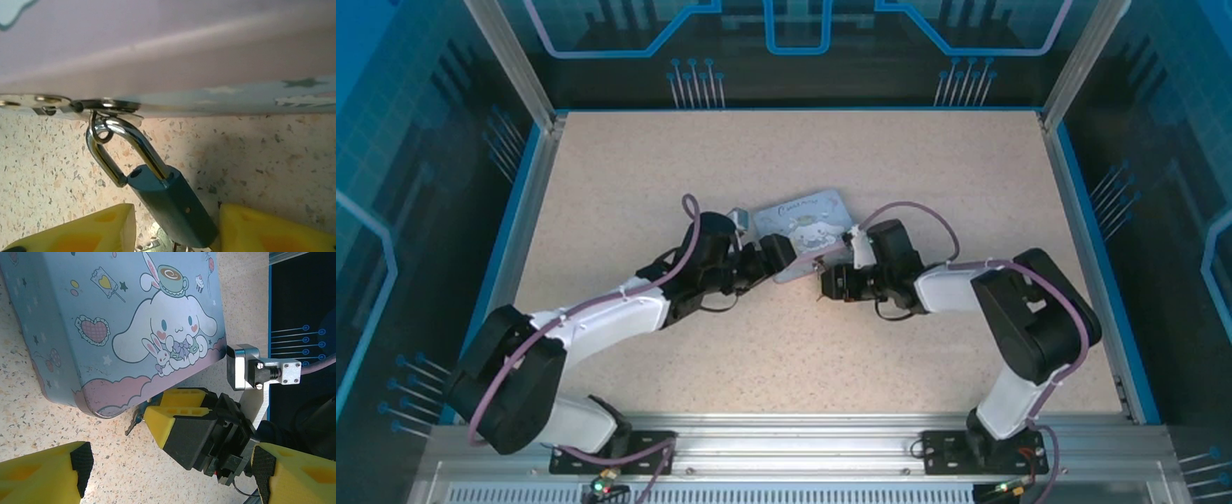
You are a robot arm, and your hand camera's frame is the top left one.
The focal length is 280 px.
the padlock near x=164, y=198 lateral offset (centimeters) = left by 0.4
